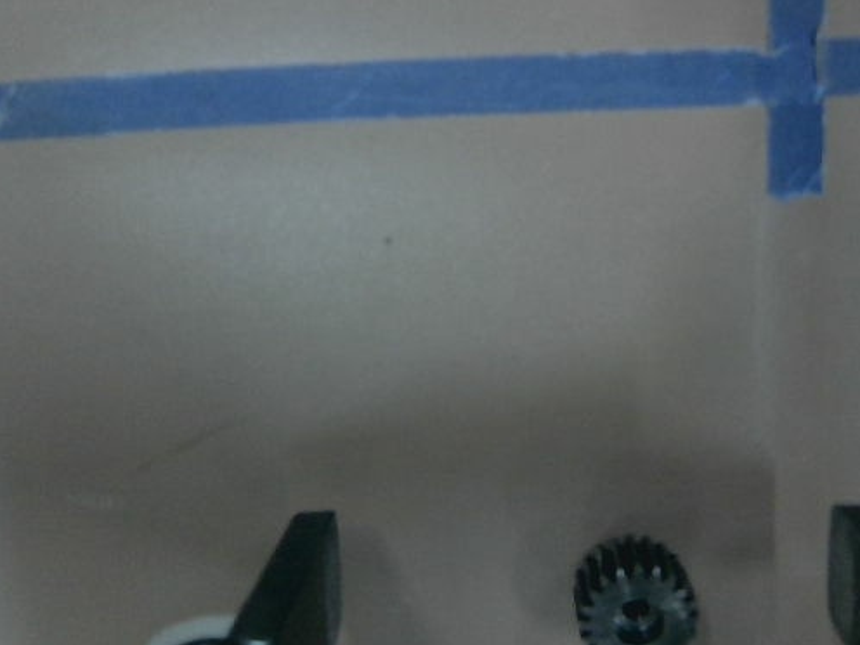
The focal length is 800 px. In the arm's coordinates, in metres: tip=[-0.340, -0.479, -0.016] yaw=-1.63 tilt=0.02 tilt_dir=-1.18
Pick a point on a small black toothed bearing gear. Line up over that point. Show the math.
Small black toothed bearing gear: pixel (633, 592)
Spot straight below the gripper: (578, 523)
Error right in the picture ≈ 0.008 m
Error up in the picture ≈ -0.005 m
Picture right, in the arm's axes = (cos(yaw), sin(yaw)) = (cos(-1.63), sin(-1.63)) = (-0.059, -0.998)
Picture up, in the arm's axes = (-sin(yaw), cos(yaw)) = (0.998, -0.059)
Move = error right × picture right + error up × picture up = 0.008 × (-0.059, -0.998) + (-0.005) × (0.998, -0.059) = (-0.005, -0.008) m
Target = tip + move = (-0.340, -0.479) + (-0.005, -0.008) = (-0.345, -0.487) m
Length of the move = √((-0.005)² + (-0.008)²) = 0.009 m
Lined up before the move (within 0.02 m)? 0.009 < 0.02, so yes
